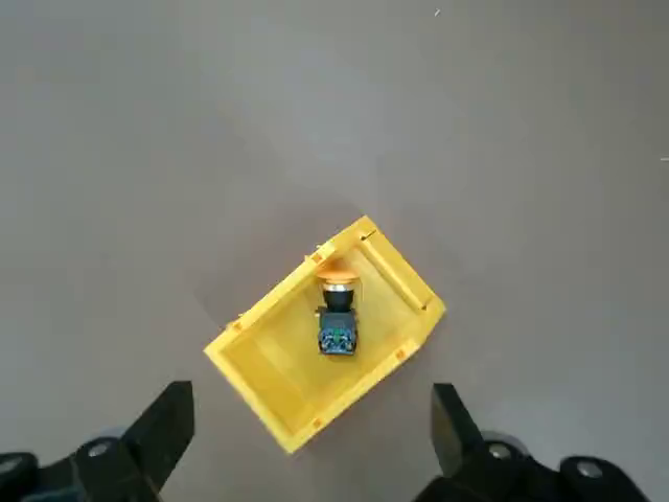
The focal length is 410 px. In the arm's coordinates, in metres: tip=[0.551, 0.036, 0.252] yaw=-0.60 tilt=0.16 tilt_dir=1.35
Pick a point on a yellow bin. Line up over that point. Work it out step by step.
Yellow bin: pixel (296, 387)
Spot straight below the gripper: (345, 315)
Gap right in the image ≈ -0.050 m
Gap up in the image ≈ -0.075 m
Image right, in the arm's axes = (cos(yaw), sin(yaw)) = (cos(-0.60), sin(-0.60)) = (0.825, -0.565)
Image up, in the arm's axes = (-sin(yaw), cos(yaw)) = (0.565, 0.825)
Move = gap right × image right + gap up × image up = -0.050 × (0.825, -0.565) + (-0.075) × (0.565, 0.825) = (-0.084, -0.034) m
Target = tip + move = (0.551, 0.036) + (-0.084, -0.034) = (0.467, 0.002) m
Distance to move = √((-0.084)² + (-0.034)²) = 0.091 m
Lined up before moving (within 0.02 m)? 0.091 ≥ 0.02, so no
